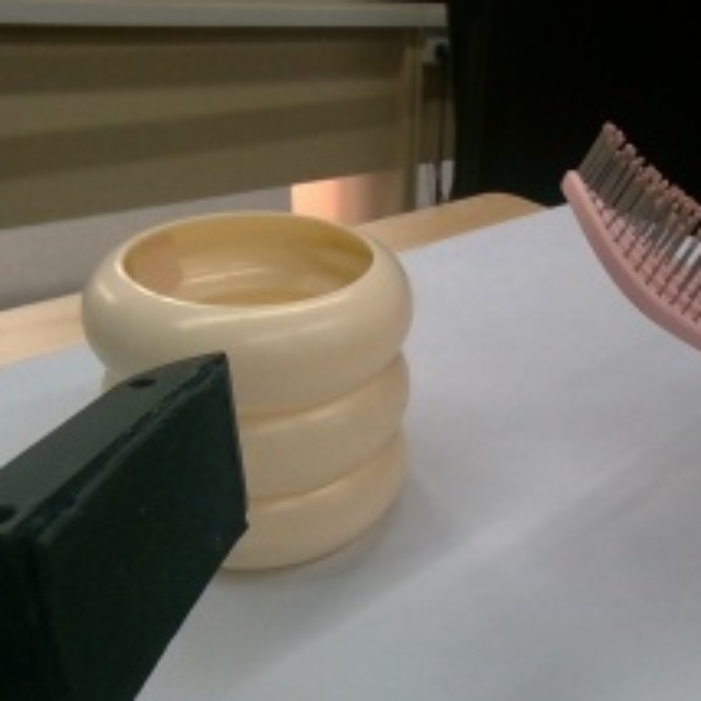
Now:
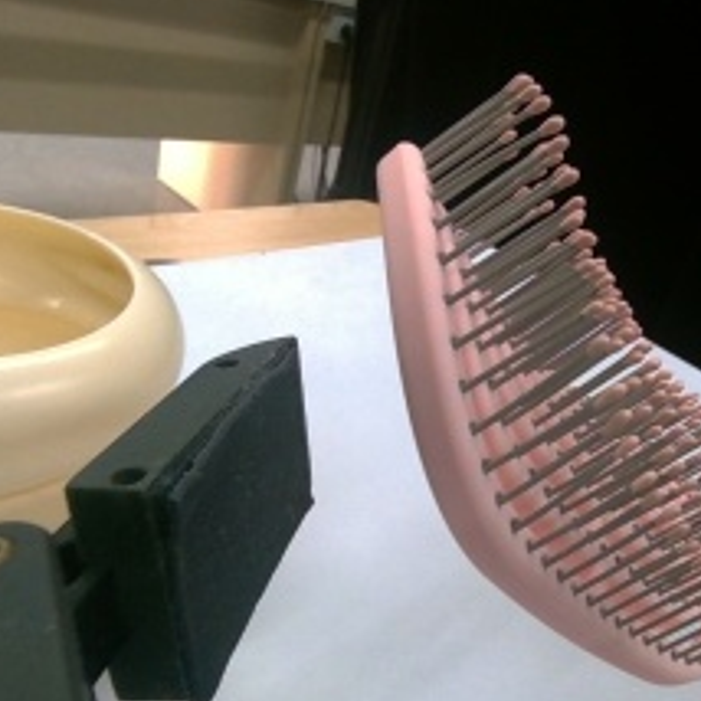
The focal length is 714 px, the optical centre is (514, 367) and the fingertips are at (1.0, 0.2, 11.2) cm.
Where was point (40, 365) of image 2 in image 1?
[315, 309]
